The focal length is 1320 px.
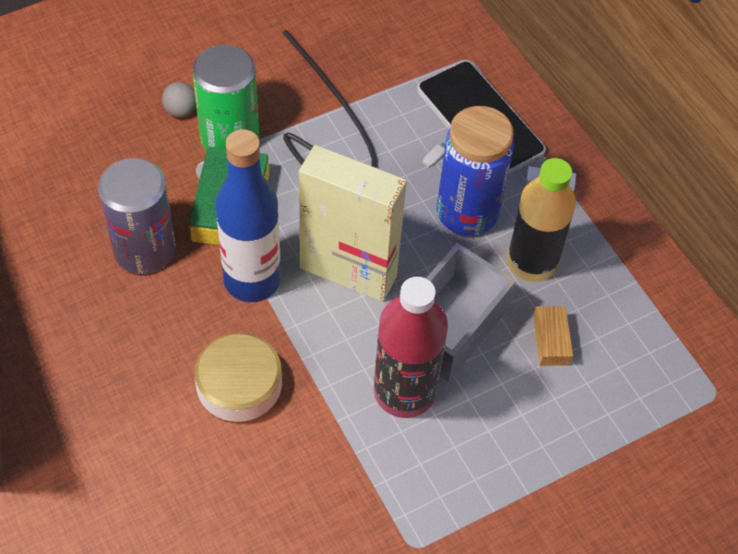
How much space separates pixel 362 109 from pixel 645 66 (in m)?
1.30

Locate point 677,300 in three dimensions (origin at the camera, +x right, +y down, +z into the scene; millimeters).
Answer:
(326, 25, 1390)

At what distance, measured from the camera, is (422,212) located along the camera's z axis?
1.44m

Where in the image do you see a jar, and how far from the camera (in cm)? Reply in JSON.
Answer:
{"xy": [474, 170], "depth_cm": 131.6}

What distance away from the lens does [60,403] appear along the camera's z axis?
129.9 cm

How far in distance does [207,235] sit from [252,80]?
0.17 m

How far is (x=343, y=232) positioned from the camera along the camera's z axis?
1.30 m

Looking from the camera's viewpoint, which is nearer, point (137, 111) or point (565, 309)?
point (565, 309)

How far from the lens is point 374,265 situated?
1.32 meters

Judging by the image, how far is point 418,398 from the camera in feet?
4.17

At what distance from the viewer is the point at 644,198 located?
2.48 metres

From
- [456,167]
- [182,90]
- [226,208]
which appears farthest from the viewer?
[182,90]

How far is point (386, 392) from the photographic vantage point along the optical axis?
1274mm

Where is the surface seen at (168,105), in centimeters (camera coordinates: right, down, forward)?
(-22.4, -19.1, 146.7)

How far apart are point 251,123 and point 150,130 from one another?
5.13 inches

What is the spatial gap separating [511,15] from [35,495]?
176.2cm

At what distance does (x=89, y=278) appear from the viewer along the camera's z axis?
1376 millimetres
